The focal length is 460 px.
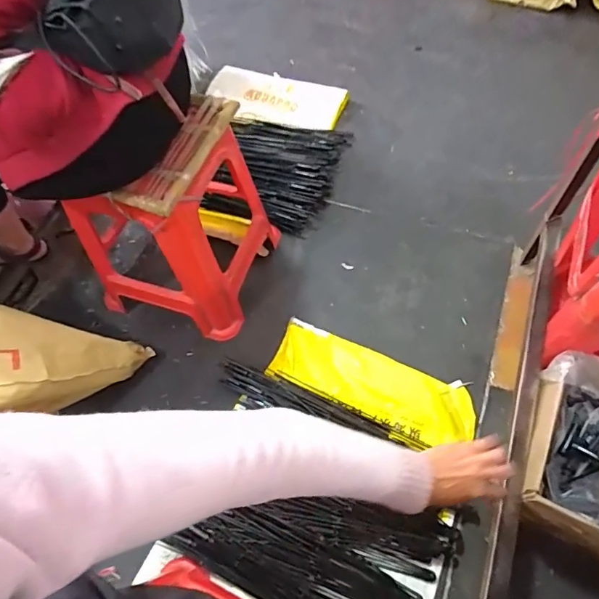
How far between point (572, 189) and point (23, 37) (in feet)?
3.502

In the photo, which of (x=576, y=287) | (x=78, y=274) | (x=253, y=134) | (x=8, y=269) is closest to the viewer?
(x=576, y=287)

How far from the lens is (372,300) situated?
48.48 inches

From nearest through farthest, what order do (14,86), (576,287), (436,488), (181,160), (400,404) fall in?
1. (436,488)
2. (14,86)
3. (576,287)
4. (181,160)
5. (400,404)

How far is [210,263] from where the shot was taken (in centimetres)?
111.2

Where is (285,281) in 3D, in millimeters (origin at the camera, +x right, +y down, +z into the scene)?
(-37, -49, 1287)

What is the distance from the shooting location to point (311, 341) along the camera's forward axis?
1154 mm

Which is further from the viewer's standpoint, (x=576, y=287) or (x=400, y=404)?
(x=400, y=404)

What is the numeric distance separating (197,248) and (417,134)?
90.2cm

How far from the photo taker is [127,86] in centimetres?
69.1

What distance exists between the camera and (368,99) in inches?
63.27

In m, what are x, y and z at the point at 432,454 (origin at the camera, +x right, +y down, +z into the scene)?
(0.163, 0.190, 0.548)

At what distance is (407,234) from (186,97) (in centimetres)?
67.6

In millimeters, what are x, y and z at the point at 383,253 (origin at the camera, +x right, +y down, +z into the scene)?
(235, -126, 1278)

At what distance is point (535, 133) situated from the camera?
155.9cm

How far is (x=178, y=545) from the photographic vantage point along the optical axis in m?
0.930

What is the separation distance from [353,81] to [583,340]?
1.230 meters

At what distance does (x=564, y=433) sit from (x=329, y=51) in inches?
59.49

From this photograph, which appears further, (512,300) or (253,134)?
(253,134)

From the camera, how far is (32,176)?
74.7 centimetres

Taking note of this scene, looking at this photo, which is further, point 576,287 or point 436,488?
point 576,287

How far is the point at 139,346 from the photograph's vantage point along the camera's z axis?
1.123 metres

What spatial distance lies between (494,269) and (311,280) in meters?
0.497
